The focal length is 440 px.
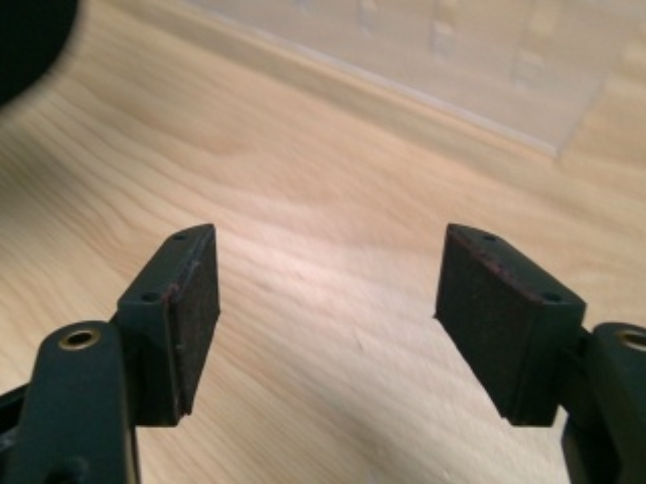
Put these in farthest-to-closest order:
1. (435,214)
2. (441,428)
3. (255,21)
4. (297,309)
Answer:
(255,21), (435,214), (297,309), (441,428)

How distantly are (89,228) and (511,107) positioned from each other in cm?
20.0

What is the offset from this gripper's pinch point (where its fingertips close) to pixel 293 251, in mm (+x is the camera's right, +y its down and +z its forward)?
(-13, 0, 69)

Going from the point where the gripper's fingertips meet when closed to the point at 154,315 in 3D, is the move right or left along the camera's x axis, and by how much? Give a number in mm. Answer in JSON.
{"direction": "left", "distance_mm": 26}

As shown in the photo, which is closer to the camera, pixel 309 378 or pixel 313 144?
pixel 309 378

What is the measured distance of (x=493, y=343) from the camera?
7.9 centimetres

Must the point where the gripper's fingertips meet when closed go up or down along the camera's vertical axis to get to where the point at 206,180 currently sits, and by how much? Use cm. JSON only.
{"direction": "up", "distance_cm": 3.3}

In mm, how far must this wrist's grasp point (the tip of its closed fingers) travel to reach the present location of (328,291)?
60

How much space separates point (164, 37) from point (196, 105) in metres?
0.074

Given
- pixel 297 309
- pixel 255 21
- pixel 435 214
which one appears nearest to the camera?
pixel 297 309

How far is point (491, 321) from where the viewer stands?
7.9cm

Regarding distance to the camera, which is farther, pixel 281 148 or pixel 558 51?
pixel 281 148

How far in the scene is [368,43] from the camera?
0.229 metres

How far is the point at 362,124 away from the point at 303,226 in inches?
2.76

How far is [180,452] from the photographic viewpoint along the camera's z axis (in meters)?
0.136

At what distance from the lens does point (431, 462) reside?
5.33 inches

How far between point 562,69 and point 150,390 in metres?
0.192

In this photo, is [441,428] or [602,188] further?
[602,188]

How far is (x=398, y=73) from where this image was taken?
23.1cm

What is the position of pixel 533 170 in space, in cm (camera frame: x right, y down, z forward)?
(9.5, -3.2, 20.3)

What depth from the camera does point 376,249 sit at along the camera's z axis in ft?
0.589

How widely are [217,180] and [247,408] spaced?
4.15 inches

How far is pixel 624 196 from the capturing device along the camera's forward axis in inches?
7.67

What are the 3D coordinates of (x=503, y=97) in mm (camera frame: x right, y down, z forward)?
(83, -67, 206)

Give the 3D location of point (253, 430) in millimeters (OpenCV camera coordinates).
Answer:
(-23, 62, 140)

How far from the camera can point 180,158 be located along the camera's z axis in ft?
0.690

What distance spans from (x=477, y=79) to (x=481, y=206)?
62 mm
